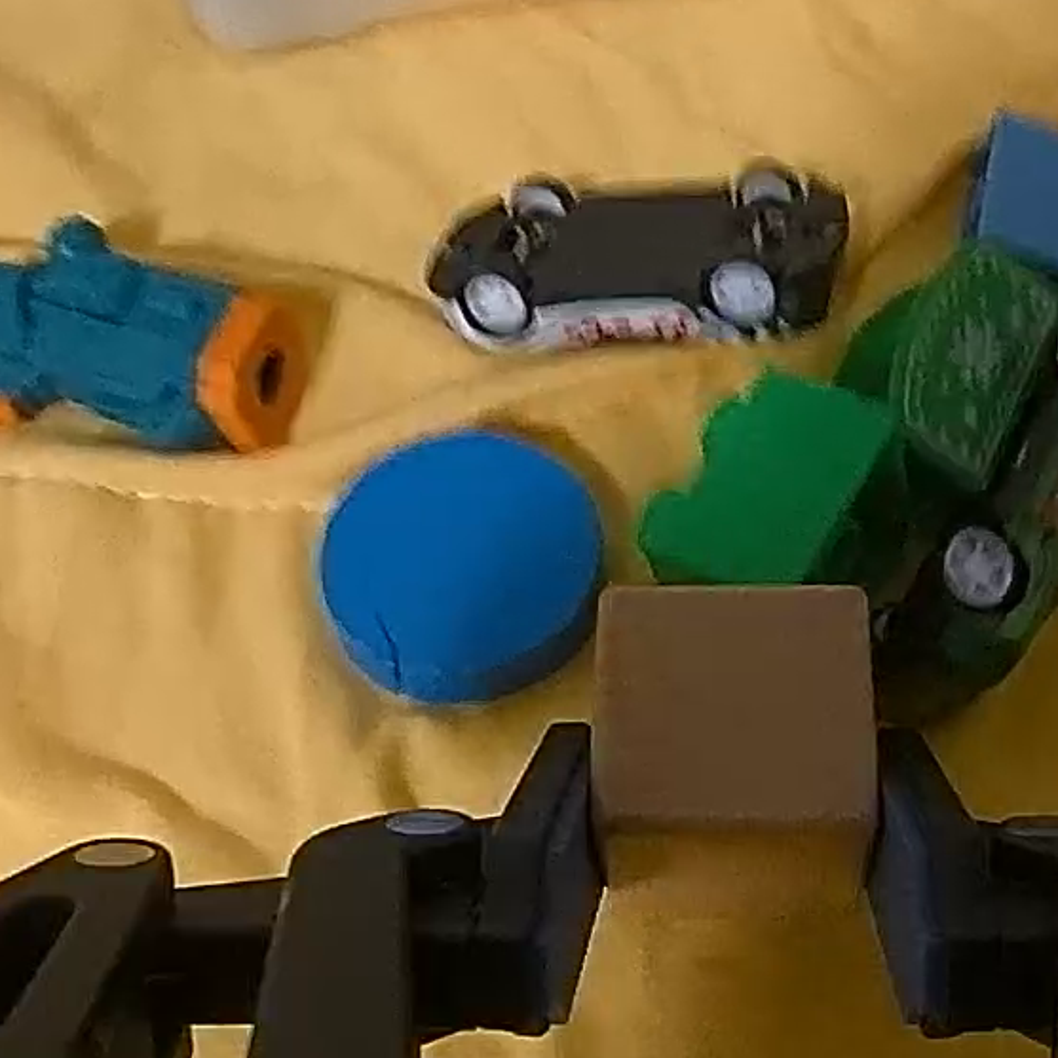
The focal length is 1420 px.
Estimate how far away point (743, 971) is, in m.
0.17
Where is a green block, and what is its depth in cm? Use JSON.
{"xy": [774, 491], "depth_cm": 17.3}
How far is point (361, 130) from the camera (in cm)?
25.6
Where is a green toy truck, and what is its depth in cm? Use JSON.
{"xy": [1001, 424], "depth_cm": 18.8}
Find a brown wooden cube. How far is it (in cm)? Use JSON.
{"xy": [736, 699], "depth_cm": 13.3}
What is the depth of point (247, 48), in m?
0.27
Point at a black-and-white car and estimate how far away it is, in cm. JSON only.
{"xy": [650, 272], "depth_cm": 21.2}
